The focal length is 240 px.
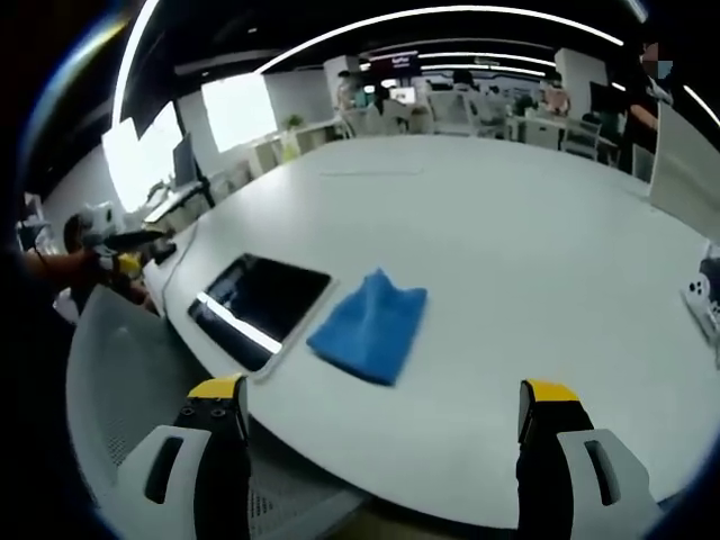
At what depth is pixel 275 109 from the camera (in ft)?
11.543

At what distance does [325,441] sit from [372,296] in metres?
0.151

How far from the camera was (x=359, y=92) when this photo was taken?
9.925 ft

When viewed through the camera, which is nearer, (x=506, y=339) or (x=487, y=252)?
(x=506, y=339)

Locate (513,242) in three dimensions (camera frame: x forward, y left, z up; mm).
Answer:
(294, -203, 48)

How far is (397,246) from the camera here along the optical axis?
32.9cm

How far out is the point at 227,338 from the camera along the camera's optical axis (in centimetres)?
25.0

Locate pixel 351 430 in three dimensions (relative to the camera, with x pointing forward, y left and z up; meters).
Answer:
(0.162, 0.016, -0.125)

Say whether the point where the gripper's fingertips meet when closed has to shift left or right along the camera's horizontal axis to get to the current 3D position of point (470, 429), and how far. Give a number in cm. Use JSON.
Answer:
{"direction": "right", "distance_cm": 6.6}

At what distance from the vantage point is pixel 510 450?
0.398 feet

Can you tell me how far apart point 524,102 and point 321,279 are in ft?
10.483

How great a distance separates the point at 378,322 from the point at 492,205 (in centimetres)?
31.5

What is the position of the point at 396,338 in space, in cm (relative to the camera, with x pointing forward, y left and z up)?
(21.2, -2.3, -5.7)

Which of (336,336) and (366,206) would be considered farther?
(366,206)

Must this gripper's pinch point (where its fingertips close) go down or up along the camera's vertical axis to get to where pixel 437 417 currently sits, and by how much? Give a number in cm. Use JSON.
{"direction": "down", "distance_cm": 5.8}

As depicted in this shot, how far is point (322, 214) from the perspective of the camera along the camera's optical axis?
18.01 inches

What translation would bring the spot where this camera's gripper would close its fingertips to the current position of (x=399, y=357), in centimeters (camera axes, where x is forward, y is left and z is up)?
(7.1, -1.4, -1.6)

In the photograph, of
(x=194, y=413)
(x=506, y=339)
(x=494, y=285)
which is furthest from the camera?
(x=494, y=285)

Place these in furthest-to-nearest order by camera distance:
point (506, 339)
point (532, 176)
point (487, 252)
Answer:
point (532, 176), point (487, 252), point (506, 339)

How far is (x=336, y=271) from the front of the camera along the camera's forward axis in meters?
0.312

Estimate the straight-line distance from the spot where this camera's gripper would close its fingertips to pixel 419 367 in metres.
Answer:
0.079

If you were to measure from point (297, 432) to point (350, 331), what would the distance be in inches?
4.33

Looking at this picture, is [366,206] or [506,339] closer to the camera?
[506,339]

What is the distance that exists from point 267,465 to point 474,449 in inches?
6.71

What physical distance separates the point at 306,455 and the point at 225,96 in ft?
16.129

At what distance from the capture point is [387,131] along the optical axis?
2082mm

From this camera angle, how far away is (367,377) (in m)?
0.197
